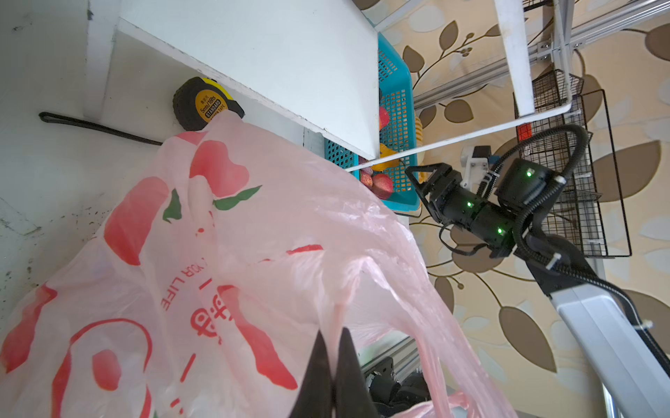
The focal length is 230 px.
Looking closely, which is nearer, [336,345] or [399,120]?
[336,345]

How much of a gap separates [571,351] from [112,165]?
907 millimetres

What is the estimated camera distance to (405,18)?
0.546 meters

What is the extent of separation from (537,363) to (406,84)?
2.403 ft

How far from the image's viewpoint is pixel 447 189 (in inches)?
15.74

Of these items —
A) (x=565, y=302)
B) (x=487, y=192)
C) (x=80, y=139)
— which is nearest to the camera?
(x=80, y=139)

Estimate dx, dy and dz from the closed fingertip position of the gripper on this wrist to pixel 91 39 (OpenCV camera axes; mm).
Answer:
(-147, -148, 48)

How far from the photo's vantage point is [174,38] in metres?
0.153

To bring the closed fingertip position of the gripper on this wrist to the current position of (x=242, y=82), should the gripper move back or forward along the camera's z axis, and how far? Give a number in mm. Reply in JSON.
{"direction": "forward", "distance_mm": 93}

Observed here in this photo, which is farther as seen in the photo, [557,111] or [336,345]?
[557,111]

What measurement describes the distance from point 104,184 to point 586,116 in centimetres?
91.2

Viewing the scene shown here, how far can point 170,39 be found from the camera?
0.151 meters

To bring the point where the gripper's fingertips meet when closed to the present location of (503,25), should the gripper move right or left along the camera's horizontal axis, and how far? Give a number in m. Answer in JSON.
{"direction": "right", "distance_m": 0.097}

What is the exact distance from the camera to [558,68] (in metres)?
0.587

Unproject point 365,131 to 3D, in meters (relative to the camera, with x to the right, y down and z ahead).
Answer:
(0.042, -0.098, 0.316)

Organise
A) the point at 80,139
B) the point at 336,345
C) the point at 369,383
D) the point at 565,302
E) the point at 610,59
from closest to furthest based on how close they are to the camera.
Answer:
the point at 336,345, the point at 80,139, the point at 565,302, the point at 369,383, the point at 610,59

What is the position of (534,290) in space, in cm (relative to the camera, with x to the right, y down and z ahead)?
(51.1, 19.5, 59.4)

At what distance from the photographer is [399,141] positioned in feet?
1.995

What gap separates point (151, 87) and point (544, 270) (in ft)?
1.761

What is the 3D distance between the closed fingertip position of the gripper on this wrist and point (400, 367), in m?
0.646

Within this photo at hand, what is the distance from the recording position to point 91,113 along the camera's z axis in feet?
0.744

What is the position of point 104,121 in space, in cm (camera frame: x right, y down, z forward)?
(-24.1, -8.6, 24.3)

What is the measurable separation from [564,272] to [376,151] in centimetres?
27.9

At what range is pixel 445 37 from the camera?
59.9cm

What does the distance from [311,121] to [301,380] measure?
207 millimetres

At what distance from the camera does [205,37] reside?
16.8 cm

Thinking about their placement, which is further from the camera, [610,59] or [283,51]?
[610,59]
